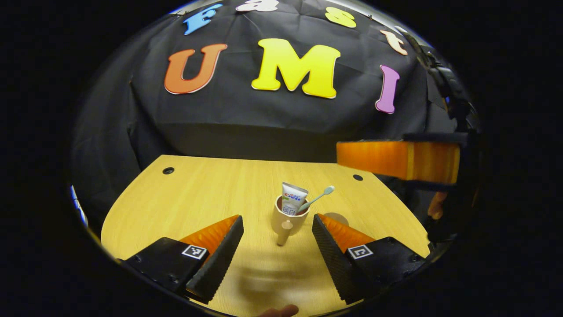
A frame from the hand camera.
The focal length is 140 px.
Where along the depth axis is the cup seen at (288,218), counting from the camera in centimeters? It's about 22.2 centimetres away.
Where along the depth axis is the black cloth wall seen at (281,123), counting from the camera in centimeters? It's about 49.6 centimetres away.
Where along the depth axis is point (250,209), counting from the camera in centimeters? It's about 31.0 centimetres away.
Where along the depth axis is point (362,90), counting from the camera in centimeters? It's about 46.3 centimetres away.
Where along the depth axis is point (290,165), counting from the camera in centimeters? It's about 54.2 centimetres away.
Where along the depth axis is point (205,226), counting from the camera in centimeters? It's about 23.3 centimetres away.
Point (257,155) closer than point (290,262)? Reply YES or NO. NO
